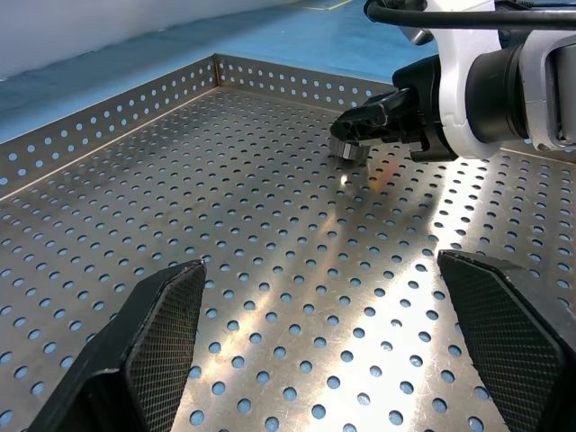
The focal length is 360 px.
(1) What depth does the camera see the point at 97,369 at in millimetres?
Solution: 58 millimeters
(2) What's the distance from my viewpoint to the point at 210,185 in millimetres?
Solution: 298 millimeters
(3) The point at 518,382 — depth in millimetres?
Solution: 69 millimeters
